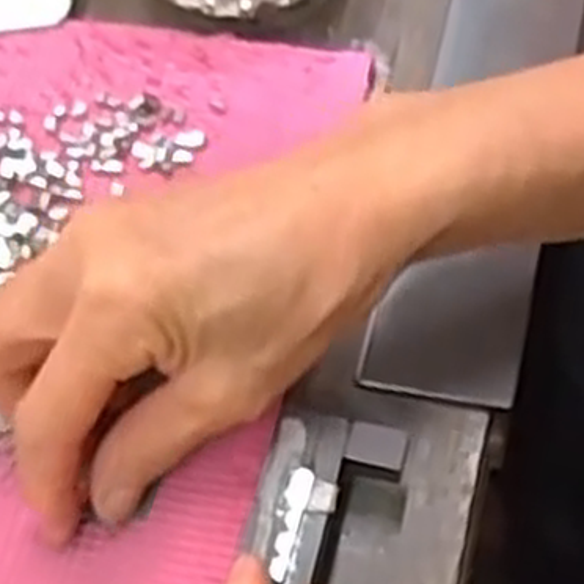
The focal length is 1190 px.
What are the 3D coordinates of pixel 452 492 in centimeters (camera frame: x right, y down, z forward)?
(4.9, 6.1, 36.0)

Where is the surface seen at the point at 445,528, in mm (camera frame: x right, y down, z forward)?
(46, 71, 354)

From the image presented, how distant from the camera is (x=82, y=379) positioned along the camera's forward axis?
308 millimetres

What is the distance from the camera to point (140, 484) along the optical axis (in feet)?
1.121

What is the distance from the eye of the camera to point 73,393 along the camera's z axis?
30.9 cm

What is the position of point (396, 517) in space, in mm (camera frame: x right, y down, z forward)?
(32, 68, 358)

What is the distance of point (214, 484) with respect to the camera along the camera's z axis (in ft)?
1.172

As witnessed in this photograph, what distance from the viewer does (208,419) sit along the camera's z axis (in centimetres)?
32.3

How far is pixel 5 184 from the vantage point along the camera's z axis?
16.31 inches

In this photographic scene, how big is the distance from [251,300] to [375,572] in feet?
0.322

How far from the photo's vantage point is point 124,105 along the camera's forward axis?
42.7 cm

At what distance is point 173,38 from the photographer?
0.444 meters

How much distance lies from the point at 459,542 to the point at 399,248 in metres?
0.097

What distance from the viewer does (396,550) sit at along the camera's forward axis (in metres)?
0.352

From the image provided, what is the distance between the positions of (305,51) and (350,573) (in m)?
0.192
